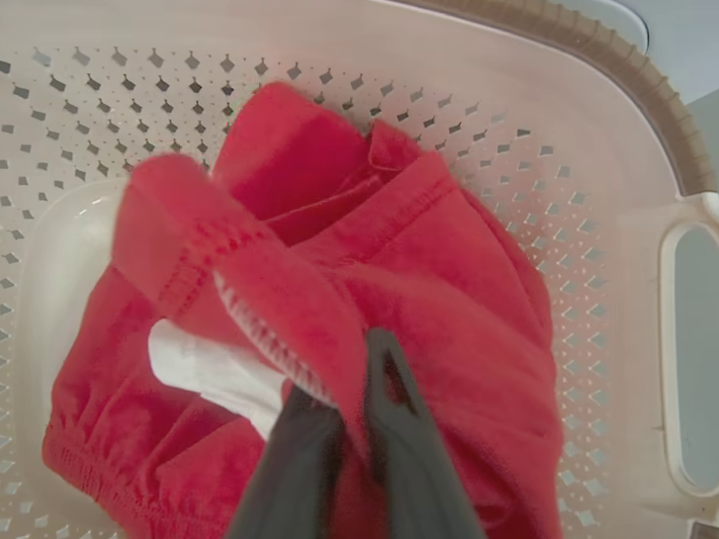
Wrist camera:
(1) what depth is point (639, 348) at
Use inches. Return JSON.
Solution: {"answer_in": 6.1}
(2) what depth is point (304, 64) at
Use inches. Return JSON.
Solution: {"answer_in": 6.4}
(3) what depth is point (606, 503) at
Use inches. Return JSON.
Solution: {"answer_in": 6.2}
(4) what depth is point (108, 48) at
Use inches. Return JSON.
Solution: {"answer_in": 6.2}
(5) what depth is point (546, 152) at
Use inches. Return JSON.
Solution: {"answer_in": 6.8}
